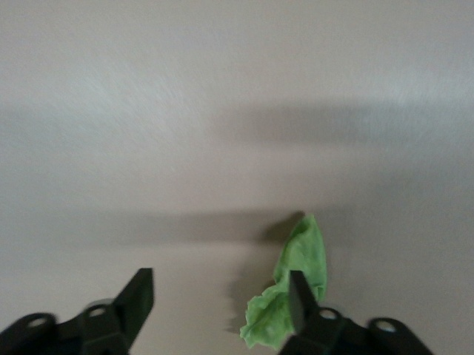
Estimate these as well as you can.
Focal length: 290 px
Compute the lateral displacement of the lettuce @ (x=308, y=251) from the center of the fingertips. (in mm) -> 61 mm to the right.
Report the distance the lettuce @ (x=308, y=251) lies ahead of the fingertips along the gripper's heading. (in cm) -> 4.7 cm.
